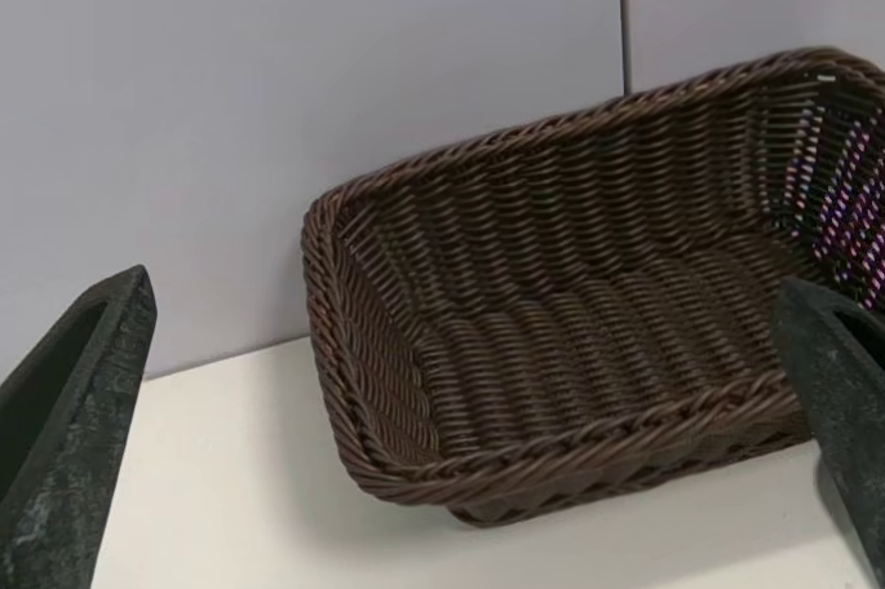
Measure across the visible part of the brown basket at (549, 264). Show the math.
True span ~ 18.8 cm
Edge pixels: (638, 94), (740, 459)
Apparent span = sqrt((740 - 638)**2 + (459 - 94)**2) = 379 px
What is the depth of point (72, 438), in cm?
8.8
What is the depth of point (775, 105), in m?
0.43
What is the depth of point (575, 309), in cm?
46.8
